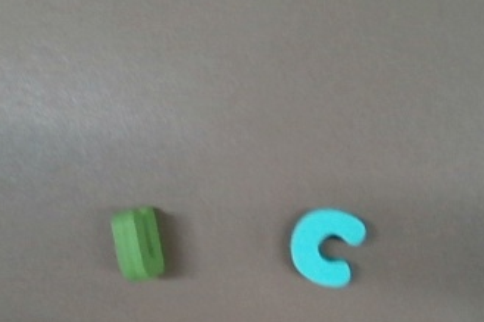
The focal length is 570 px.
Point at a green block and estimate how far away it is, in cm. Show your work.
Position in the image: (137, 241)
Edge pixels: (131, 209), (144, 278)
Apparent span = sqrt((144 - 131)**2 + (278 - 209)**2) = 70 px
Real span ~ 2.3 cm
Distance from the camera = focal length * real span / apparent span = 570 * 2.3 / 70 = 18.7 cm
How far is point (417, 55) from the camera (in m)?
0.181
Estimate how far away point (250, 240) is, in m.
0.198
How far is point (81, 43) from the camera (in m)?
0.203
